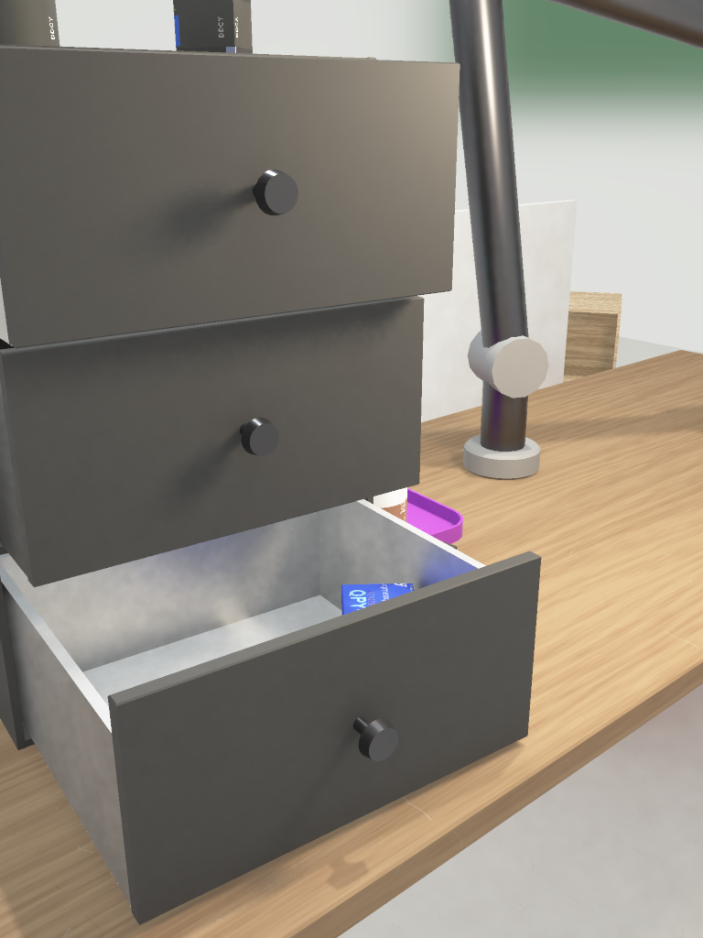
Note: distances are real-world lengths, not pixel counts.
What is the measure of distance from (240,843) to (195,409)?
28.9 cm

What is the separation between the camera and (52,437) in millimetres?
600

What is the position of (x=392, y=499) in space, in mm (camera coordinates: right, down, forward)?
(40, 30, 921)

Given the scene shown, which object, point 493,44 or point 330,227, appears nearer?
point 330,227

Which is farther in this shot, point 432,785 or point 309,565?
point 309,565

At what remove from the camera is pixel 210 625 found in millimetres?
894

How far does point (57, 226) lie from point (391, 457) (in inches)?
13.23

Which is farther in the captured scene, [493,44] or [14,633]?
[493,44]

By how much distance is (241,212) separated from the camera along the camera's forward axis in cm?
59.3

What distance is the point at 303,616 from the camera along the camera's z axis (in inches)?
36.27

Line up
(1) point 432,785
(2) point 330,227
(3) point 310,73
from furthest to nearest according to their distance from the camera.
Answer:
1. (1) point 432,785
2. (2) point 330,227
3. (3) point 310,73

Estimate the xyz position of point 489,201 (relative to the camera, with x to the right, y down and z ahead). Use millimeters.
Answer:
(172, -334, 1170)

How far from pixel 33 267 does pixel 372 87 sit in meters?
0.255

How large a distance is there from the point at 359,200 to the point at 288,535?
0.378m

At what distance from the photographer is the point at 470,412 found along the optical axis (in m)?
1.584

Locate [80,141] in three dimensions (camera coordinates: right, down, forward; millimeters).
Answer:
(-152, -184, 525)

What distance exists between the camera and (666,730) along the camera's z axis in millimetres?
2090

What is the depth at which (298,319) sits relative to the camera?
2.229 ft

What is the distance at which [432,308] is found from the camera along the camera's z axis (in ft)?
6.291

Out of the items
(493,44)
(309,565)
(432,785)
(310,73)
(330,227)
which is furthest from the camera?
(493,44)

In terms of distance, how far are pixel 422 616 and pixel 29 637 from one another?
0.930 feet

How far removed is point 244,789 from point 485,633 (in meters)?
0.204

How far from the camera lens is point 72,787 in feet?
2.153
